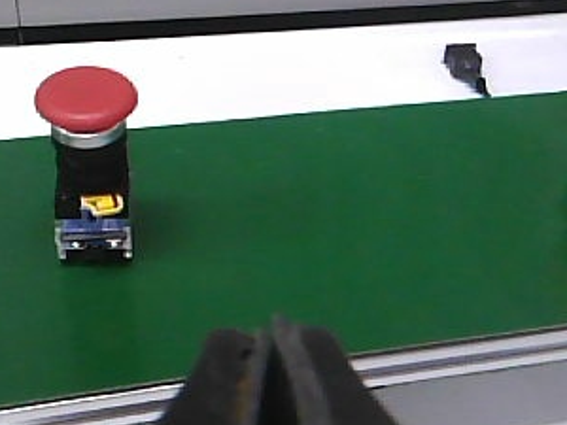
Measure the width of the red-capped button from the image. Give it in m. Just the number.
0.037
